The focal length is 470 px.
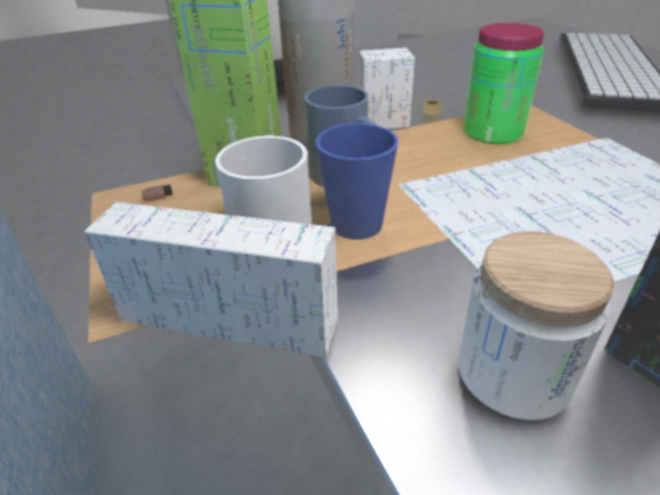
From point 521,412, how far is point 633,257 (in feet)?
0.717

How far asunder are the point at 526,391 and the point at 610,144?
1.450ft

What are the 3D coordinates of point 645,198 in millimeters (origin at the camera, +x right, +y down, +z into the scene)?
(329, -51, 494)

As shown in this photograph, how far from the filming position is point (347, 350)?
35.2 cm

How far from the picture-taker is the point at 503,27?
21.77 inches

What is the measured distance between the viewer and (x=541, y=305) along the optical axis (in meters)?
0.246

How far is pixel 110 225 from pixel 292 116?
322 millimetres

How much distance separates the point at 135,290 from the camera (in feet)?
1.150

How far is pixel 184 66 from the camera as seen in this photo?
0.455 meters

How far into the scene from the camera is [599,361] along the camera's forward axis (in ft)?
1.107

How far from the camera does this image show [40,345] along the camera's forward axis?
0.885 metres

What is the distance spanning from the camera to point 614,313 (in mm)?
372

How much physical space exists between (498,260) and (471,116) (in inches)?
14.76

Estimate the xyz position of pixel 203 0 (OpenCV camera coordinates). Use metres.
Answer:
(-0.112, -0.219, 0.410)

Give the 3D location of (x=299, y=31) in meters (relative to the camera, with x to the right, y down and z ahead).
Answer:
(-0.034, -0.241, 0.516)

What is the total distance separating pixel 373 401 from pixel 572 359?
0.125 m

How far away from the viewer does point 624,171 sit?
537 millimetres

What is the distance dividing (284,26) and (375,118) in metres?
0.174
